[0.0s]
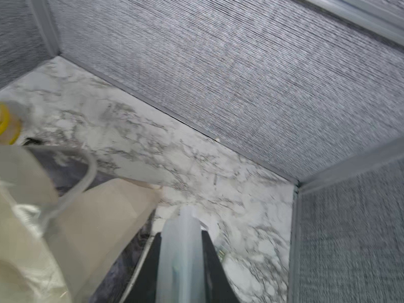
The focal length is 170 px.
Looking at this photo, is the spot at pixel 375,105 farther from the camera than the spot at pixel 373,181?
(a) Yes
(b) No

b

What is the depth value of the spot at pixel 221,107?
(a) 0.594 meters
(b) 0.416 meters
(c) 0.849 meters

a

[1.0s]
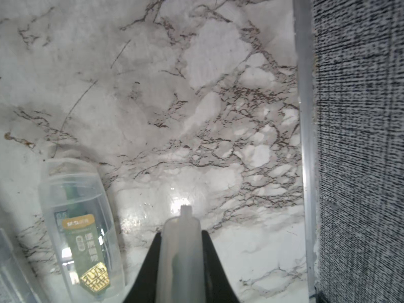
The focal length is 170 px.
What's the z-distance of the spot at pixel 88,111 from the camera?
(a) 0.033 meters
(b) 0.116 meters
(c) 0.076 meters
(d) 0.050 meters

b

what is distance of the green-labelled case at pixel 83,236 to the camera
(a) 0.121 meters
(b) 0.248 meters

a

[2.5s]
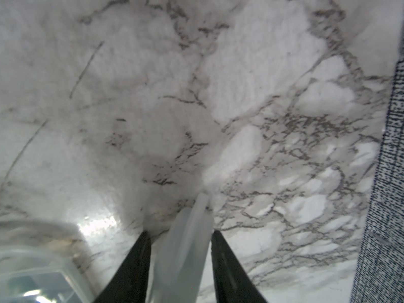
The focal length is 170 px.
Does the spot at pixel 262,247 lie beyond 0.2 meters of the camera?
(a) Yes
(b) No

b

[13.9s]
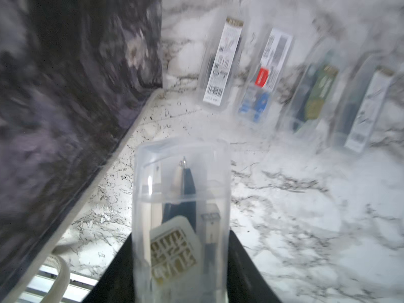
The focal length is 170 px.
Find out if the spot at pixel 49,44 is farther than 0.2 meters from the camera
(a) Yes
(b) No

b

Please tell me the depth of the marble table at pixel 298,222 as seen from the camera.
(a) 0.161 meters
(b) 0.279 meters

b

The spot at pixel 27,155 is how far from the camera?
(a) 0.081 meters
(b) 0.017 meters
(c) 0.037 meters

a

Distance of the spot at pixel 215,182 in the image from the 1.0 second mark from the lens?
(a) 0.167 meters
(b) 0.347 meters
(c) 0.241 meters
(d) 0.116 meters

a

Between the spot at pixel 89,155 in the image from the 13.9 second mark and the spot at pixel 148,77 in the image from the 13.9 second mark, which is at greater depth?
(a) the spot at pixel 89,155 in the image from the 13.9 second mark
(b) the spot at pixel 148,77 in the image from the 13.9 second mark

b

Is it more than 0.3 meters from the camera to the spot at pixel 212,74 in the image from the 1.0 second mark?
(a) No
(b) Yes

a

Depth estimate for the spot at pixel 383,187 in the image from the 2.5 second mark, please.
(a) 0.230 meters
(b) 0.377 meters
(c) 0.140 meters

c

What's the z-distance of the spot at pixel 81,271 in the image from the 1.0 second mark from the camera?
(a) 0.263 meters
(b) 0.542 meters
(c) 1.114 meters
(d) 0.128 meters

d

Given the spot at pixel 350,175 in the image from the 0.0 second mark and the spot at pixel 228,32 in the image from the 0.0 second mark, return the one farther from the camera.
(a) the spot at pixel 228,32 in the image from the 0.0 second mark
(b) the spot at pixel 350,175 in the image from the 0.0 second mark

b

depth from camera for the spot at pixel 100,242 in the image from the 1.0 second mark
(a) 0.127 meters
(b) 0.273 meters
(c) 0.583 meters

a

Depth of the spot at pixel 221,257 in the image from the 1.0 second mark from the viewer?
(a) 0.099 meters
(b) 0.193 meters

b

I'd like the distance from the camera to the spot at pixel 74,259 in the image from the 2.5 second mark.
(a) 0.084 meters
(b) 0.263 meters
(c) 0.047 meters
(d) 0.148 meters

a

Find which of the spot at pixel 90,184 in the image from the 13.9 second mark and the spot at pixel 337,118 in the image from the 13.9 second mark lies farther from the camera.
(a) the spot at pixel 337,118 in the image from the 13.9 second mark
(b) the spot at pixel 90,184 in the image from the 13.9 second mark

a

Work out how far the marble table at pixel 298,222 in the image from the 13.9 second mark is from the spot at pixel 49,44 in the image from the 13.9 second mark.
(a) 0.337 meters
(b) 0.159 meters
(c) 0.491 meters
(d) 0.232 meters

a

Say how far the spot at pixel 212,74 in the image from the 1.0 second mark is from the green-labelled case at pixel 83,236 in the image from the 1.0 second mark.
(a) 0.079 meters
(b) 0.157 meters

b

